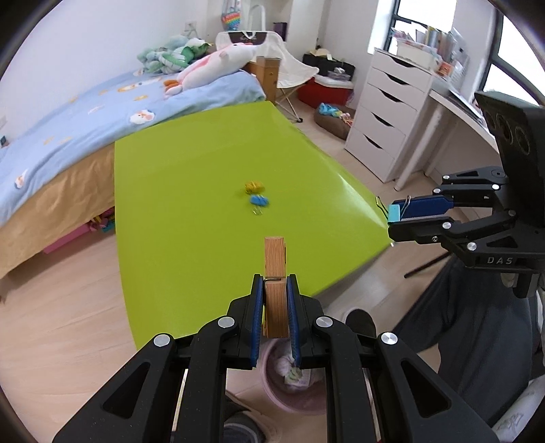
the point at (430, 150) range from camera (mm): 1039
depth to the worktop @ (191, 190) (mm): 339
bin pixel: (290, 385)
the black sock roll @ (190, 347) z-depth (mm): can't see any black sock roll
